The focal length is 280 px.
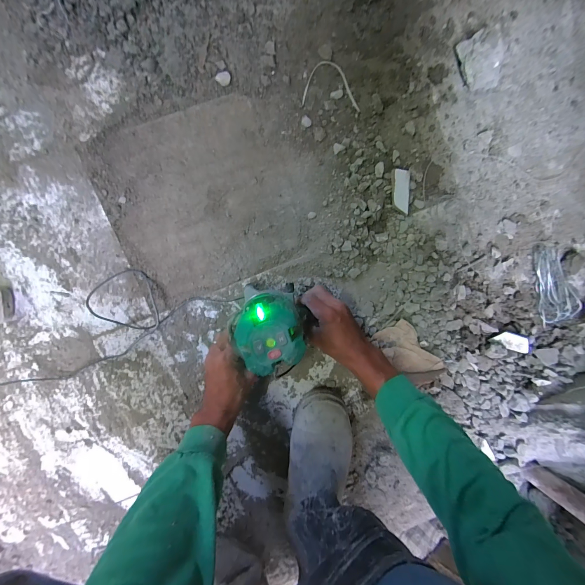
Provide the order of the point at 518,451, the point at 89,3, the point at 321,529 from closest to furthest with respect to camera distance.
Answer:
the point at 321,529
the point at 89,3
the point at 518,451

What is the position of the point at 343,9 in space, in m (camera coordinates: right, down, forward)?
(0.090, -0.496, 0.487)

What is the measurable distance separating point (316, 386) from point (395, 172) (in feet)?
1.39

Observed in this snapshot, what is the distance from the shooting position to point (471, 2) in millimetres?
516

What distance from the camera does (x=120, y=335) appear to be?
487mm

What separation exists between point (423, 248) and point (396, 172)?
146mm

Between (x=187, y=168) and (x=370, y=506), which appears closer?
(x=187, y=168)

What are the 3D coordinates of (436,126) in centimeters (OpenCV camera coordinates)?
(27.0, -31.2, 52.1)

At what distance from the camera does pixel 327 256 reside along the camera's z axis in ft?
1.64

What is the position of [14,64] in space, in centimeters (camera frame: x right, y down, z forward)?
(-44.5, -36.6, 44.5)

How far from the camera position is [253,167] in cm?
49.1

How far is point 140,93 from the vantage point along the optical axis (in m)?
0.46

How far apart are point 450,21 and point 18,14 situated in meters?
0.73

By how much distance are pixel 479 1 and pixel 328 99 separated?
348mm

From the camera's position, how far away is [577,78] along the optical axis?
55.8cm

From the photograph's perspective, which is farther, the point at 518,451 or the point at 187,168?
the point at 518,451

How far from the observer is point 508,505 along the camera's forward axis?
0.952 feet

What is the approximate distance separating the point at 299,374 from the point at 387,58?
0.60 meters

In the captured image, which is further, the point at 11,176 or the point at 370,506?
the point at 370,506

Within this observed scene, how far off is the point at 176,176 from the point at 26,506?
0.66 meters

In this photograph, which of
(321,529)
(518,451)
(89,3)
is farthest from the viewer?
(518,451)

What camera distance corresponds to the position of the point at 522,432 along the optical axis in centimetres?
52.9

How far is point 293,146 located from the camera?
496 mm
